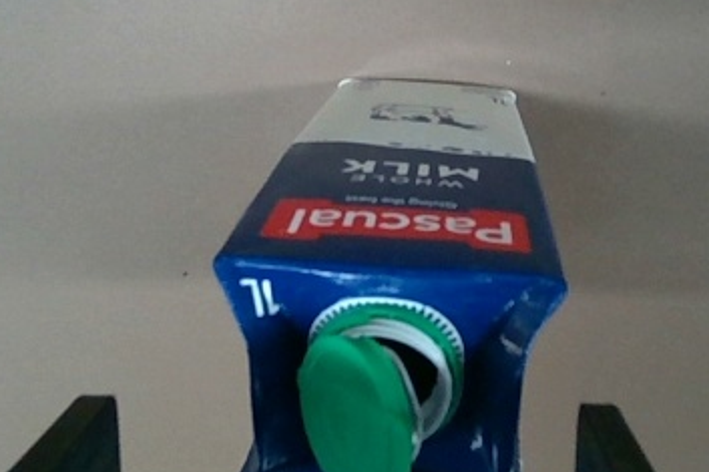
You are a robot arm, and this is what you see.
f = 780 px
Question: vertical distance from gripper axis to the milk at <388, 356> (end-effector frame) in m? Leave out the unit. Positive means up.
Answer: 0.028

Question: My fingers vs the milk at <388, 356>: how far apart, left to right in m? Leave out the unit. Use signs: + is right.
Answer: 0.009

